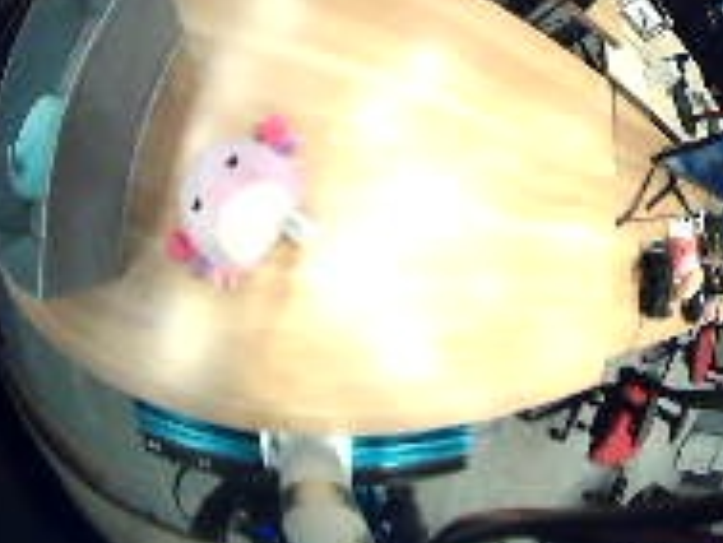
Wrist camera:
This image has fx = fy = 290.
Operator: Estimate the distance between the camera and pixel (x=640, y=59). Measure in metres.
Robot: approximately 0.46m
Operator: Estimate the distance between the camera and pixel (x=648, y=82). Measure in metres.
Robot: approximately 0.47m
Operator: Estimate the distance between the camera and pixel (x=518, y=158). Measure in metres.
Robot: approximately 0.39m
Operator: Estimate the distance between the camera and pixel (x=403, y=63). Measure in metres.
Robot: approximately 0.34m
Operator: Estimate the distance between the camera and pixel (x=556, y=166). Measure in metres.
Robot: approximately 0.40m
